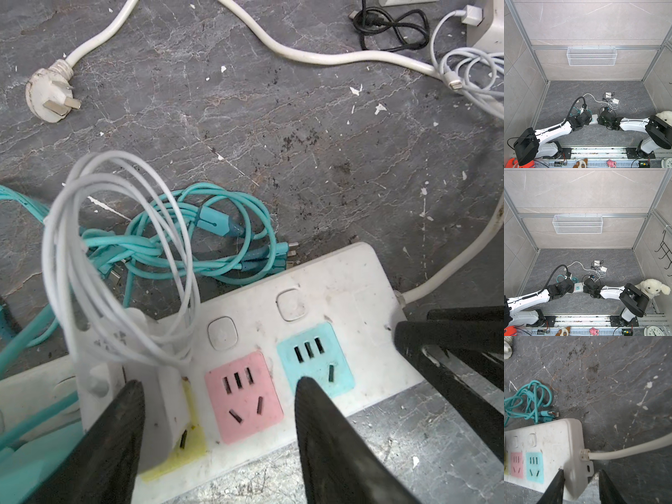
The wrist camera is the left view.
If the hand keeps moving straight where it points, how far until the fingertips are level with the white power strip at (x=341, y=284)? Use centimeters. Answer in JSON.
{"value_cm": 7.3}

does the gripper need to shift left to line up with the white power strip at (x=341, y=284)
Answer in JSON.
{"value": false}

